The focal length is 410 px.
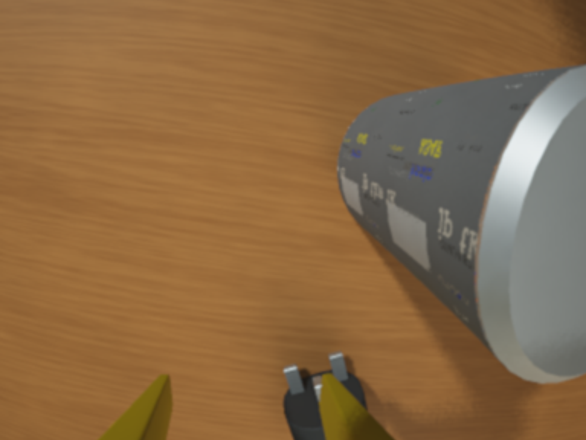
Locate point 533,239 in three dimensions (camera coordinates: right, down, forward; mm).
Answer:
(40, 3, 59)

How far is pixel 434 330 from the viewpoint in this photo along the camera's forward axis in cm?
20.2

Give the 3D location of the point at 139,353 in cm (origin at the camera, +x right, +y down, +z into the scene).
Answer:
(-7.6, 6.8, 18.8)

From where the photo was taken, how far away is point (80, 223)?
0.17 m

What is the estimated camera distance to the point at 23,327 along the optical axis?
179 mm

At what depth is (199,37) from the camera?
0.16 m

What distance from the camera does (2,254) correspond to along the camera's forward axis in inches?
6.65

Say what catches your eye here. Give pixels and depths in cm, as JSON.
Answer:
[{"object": "plug", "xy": [310, 420], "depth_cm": 16.5}, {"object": "can", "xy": [527, 208], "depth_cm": 5.8}]

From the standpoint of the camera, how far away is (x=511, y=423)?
229mm

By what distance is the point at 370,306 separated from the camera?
19.4 centimetres

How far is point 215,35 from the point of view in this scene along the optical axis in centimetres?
15.9
